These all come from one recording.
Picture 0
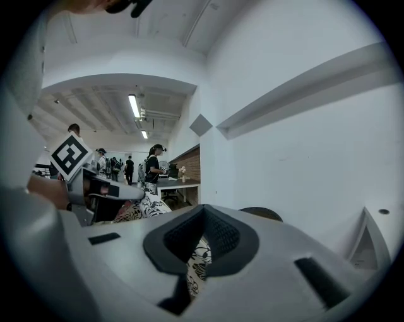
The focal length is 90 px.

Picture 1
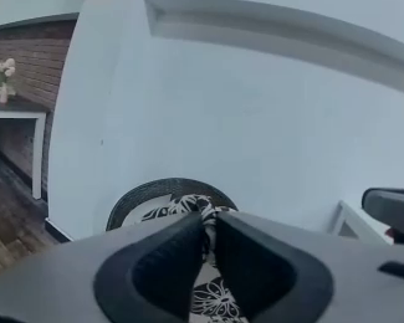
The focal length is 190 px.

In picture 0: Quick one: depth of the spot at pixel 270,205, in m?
0.60 m.

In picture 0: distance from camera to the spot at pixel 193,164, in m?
2.17 m.

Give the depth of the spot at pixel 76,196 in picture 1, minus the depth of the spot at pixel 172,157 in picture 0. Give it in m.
-3.18 m.

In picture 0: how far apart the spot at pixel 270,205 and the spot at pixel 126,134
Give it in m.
7.05 m.

